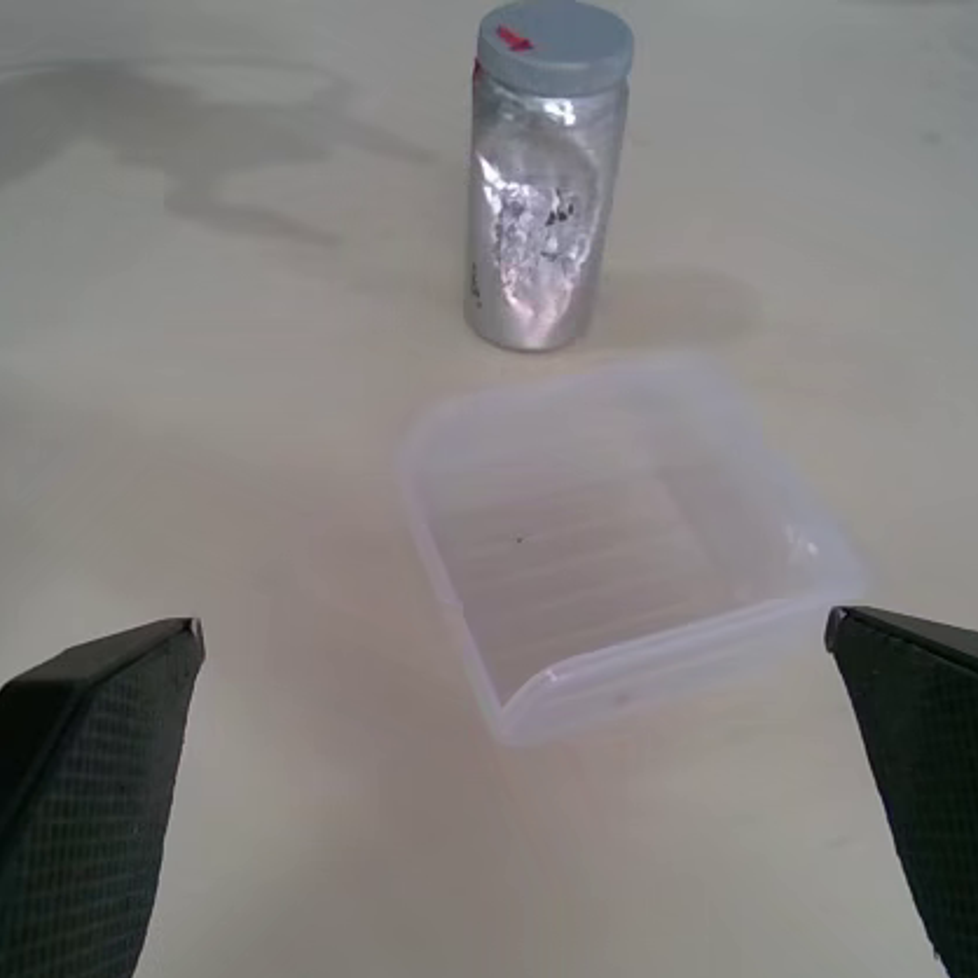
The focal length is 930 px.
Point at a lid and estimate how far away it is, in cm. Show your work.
Position in the image: (553, 47)
Edges: (478, 47), (632, 47)
Size in the image = 632 - 478 = 154 px
Actual size: about 4.8 cm
Distance = focal length * actual size / size in the image = 930 * 4.8 / 154 = 29.0 cm
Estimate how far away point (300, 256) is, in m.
0.391
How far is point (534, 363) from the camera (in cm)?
35.7
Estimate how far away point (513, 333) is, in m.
0.355
